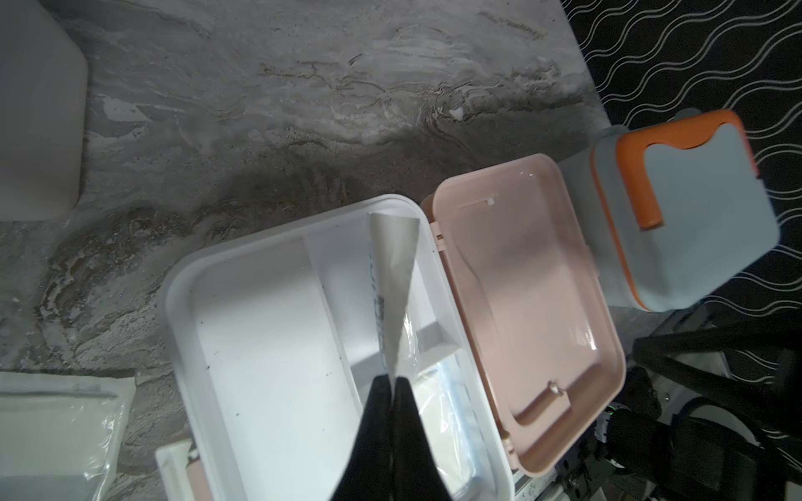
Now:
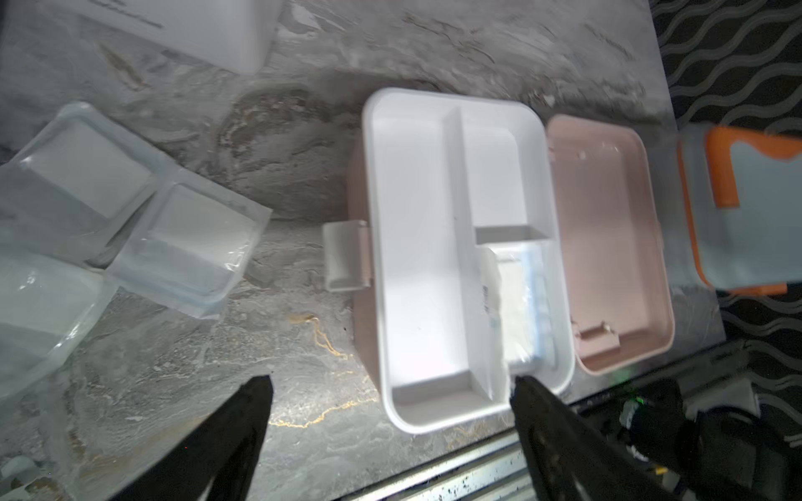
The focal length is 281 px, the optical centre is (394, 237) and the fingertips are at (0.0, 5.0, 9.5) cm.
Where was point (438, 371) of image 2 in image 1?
out of view
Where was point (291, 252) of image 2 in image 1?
[176, 414]
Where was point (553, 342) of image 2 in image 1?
[488, 459]
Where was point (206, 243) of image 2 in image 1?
[53, 456]
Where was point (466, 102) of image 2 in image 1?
[309, 228]
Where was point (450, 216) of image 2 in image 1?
[335, 357]
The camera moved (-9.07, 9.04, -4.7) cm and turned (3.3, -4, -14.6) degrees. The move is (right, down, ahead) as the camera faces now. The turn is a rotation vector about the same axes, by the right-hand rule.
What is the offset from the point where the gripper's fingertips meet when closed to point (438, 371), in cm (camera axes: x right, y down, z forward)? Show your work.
Same point in image 1: out of view, so can't triangulate
Estimated depth ≈ 21.0 cm
Right of the camera ≈ 3.3 cm
Down from the camera ≈ 9.4 cm
From the fingertips = (right, down, depth) − fingertips = (3.3, 9.4, 21.0) − (0.0, 5.0, 9.5) = (3.3, 4.4, 11.5) cm
Between the fingers? no
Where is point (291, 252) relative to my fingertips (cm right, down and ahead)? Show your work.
Same point in image 1: (176, 414)
Lens distortion: small
Without the rotation = (176, 414) rotated by (-3.3, 4, 14.6) degrees = (162, 369)
Shift in x = 162 − 291 = -129 px
Pixels from centre = 162 − 394 = -232 px
Depth = (focal length × move right − pixels from centre × move ahead) ÷ shift = (281 × (-9.07) − (-232) × (-4.7)) ÷ (-129) = (-2548.67 − 1090.4) ÷ (-129) = -3639.07 ÷ (-129) = 28.2 cm
Right of the camera = (x − centre x) × depth ÷ focal length = (291 − 394) × 28.2 ÷ 281 = -10.3 cm
Down from the camera = (y − centre y) × depth ÷ focal length = (252 − 237) × 28.2 ÷ 281 = 1.5 cm
From the fingertips = (right, down, depth) − fingertips = (-10.3, 1.5, 28.2) − (0.0, 5.0, 9.5) = (-10.3, -3.5, 18.7) cm
Between the fingers? no
